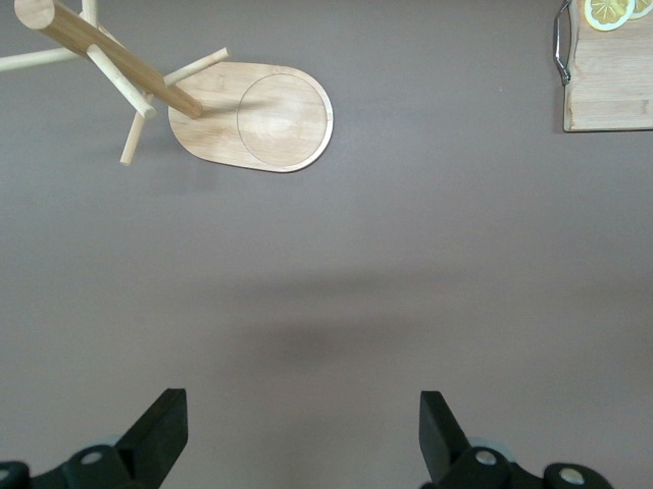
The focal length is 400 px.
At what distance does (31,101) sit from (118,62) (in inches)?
12.73

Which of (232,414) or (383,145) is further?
(232,414)

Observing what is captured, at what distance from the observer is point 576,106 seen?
1.681ft

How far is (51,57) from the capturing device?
0.294m

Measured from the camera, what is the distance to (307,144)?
1.738 ft

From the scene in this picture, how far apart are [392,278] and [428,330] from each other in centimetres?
9.3

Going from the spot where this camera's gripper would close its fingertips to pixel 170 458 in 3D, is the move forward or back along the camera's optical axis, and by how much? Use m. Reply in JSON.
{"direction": "back", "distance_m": 0.029}

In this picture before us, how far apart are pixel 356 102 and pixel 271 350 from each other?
1.212ft

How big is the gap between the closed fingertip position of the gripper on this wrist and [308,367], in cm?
43.1

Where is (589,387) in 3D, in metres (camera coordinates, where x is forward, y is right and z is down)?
(0.582, 0.386, 0.207)

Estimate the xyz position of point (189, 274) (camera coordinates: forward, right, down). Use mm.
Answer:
(563, -200, 37)

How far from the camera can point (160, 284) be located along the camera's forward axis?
565 millimetres

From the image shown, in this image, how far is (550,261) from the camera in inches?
21.93

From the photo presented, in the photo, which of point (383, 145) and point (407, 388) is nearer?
point (383, 145)

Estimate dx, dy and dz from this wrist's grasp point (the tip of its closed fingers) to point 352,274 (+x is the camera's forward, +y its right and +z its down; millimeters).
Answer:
(397, 43, -26)

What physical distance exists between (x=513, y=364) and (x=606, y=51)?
1.436 ft

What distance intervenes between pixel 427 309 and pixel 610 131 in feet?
1.137

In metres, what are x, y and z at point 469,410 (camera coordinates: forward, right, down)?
(0.587, 0.209, 0.241)

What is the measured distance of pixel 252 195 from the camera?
54.7 cm

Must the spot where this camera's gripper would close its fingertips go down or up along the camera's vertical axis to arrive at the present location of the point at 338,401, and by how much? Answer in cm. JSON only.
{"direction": "down", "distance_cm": 16.6}

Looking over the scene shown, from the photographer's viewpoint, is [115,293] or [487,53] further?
[115,293]

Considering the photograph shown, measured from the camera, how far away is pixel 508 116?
1.741 feet

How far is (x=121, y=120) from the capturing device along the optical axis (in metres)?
0.535

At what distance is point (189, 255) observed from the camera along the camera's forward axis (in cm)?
55.9

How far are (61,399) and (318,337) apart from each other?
40.0 centimetres
